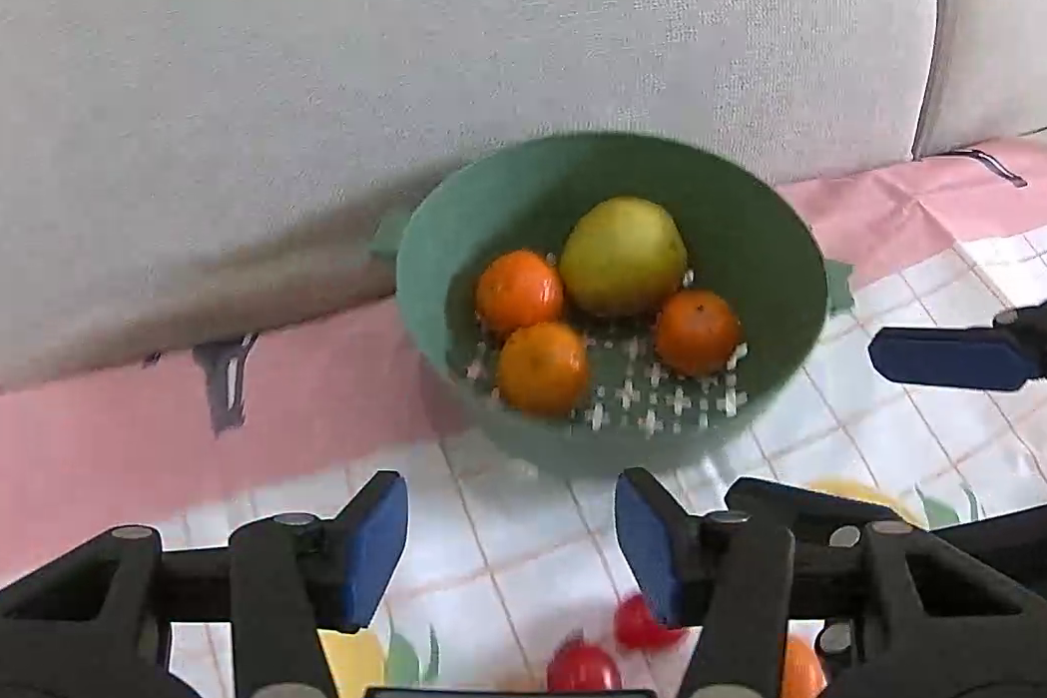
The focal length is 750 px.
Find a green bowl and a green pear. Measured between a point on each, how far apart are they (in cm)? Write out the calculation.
Green bowl: at (753, 253), depth ≈ 36.6 cm
Green pear: at (625, 258), depth ≈ 36.8 cm
Difference in the image plane ≈ 6.6 cm
Depth difference = 36.8 - 36.6 = 0.2 cm
Straight-line distance = √(difference in the image plane² + depth difference²) = √(6.6² + 0.2²) = 6.6 cm
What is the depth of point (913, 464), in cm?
34.0
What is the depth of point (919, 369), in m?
0.194
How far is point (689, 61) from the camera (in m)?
0.420
